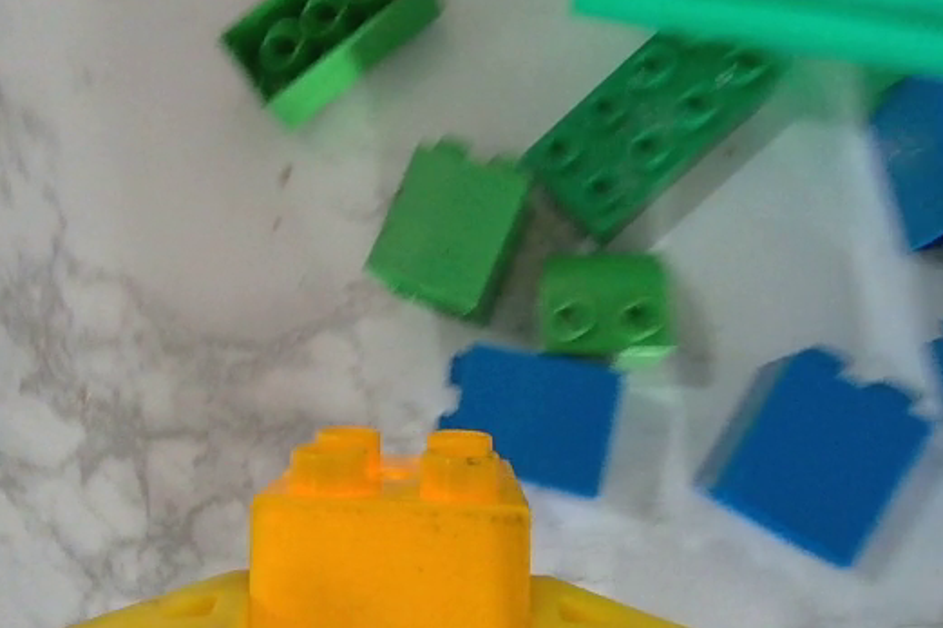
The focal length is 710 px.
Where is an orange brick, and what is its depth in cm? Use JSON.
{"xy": [388, 572], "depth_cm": 7.9}
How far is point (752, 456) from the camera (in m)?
0.162
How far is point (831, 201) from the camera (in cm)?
19.3
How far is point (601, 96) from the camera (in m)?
0.189
